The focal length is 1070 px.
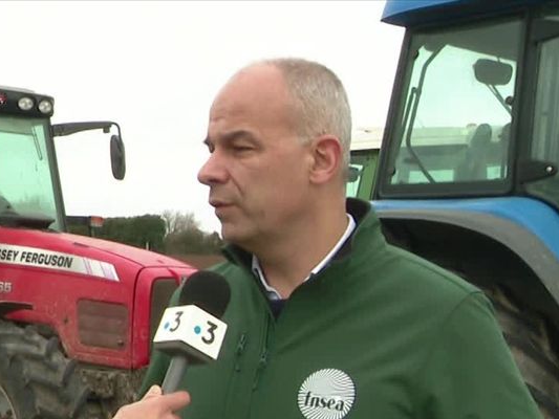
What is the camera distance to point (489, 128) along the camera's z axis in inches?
157

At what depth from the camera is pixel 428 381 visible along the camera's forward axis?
5.87ft

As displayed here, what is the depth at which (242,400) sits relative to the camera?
6.32ft

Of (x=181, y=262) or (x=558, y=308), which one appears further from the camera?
(x=181, y=262)

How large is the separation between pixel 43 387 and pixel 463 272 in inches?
98.5

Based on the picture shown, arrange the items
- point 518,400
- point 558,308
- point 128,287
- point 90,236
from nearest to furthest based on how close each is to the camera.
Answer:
point 518,400 < point 558,308 < point 128,287 < point 90,236

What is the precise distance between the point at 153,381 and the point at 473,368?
0.68m

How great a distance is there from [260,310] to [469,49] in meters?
2.32

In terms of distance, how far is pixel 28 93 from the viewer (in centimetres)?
668

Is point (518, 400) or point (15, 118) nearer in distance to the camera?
point (518, 400)

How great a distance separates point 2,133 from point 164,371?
15.6 feet

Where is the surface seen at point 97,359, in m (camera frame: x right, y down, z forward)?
(-1.04, 0.86, 6.08)

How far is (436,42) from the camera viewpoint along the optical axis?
419 cm

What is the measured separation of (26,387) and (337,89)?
3.95m

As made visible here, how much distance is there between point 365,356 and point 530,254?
189 cm

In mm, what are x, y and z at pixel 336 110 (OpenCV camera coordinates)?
(106, -186, 2003)

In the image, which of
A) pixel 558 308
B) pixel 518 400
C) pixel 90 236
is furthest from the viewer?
pixel 90 236

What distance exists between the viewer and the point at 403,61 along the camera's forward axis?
4320mm

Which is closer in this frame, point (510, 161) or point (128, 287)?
point (510, 161)

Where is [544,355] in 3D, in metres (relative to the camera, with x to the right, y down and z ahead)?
(0.90, 0.50, 3.63)

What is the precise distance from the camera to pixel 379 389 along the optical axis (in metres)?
1.80

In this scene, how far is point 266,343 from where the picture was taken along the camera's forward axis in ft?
6.40

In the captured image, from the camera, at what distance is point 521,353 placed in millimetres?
3572
